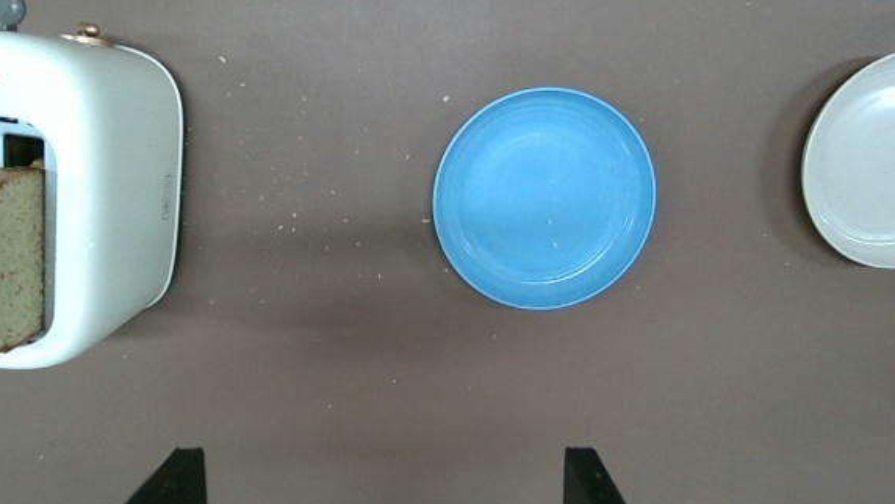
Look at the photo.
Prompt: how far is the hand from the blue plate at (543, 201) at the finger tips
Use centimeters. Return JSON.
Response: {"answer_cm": 41.9}

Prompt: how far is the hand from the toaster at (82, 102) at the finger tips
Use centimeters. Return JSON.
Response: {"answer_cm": 33.0}

